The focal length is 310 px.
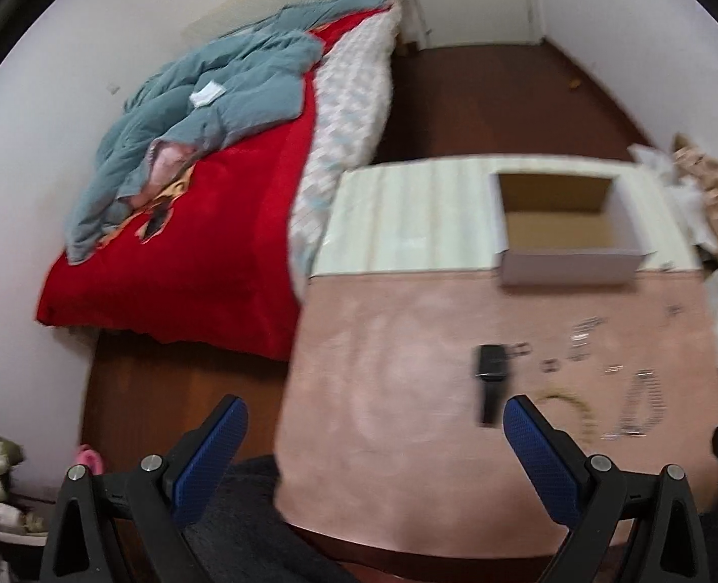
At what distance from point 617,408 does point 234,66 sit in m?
1.191

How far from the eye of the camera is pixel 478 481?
246 mm

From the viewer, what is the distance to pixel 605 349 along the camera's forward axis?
257 mm

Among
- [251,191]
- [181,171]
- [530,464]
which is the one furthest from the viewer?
[181,171]

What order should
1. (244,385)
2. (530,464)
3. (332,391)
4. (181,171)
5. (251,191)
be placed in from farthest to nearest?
(244,385), (181,171), (251,191), (332,391), (530,464)

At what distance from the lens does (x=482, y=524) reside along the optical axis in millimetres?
222

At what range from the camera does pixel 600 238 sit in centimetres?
31.0

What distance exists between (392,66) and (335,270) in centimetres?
198.5

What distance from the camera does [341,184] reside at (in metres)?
0.500

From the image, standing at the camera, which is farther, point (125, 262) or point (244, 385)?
point (244, 385)

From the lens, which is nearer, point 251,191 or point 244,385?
point 251,191

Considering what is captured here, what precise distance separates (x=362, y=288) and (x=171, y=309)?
459 millimetres

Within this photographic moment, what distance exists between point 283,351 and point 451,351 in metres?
0.374

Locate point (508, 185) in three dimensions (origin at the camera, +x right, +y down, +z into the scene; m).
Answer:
(0.187, -0.137, 0.344)

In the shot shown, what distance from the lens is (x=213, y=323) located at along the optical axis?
58.0 centimetres

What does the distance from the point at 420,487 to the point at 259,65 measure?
950 millimetres

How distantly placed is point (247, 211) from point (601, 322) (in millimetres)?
509

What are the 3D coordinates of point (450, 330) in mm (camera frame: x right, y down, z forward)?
(101, 43, 332)

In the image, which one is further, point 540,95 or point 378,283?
point 540,95

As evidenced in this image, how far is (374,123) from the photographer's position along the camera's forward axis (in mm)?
601

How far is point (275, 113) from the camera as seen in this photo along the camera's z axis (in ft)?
1.896

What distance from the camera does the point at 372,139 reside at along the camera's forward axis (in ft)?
1.927

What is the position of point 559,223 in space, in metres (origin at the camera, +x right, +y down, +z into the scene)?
(0.264, -0.094, 0.342)
